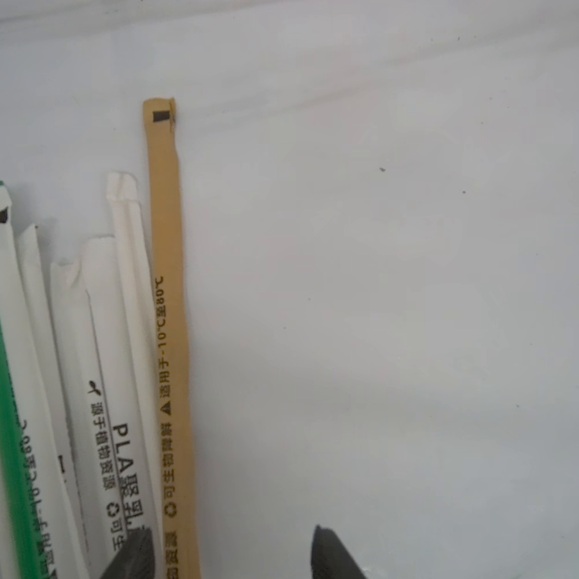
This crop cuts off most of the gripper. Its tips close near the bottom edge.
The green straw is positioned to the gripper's left.
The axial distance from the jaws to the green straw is 4 cm.
